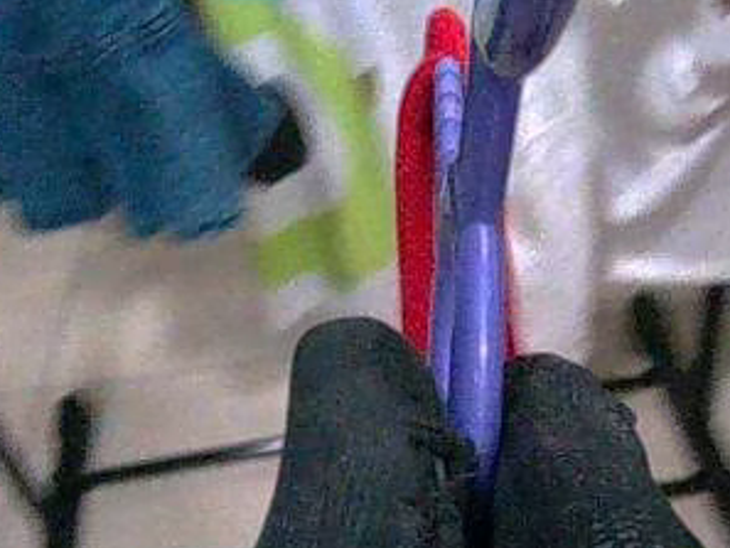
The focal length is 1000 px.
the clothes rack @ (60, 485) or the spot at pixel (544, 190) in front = the spot at pixel (544, 190)
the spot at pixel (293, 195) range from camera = 30 inches
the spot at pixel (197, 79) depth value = 21 inches
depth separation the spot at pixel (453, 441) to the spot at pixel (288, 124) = 25 inches
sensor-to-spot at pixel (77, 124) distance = 23 inches
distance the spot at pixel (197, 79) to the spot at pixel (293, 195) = 9 inches
